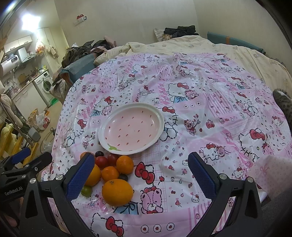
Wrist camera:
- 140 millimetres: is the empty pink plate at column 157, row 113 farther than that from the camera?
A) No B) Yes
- B
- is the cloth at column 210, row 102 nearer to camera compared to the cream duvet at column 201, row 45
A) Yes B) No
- A
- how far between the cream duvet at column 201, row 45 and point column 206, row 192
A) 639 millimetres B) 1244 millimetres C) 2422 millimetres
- B
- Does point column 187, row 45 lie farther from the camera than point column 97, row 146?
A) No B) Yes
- B
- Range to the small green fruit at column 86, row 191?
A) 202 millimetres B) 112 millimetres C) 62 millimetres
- A
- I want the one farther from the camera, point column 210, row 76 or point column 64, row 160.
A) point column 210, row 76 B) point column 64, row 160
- A
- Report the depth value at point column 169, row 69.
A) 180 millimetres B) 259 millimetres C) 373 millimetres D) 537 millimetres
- D
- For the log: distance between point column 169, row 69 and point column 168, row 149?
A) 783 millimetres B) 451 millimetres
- B
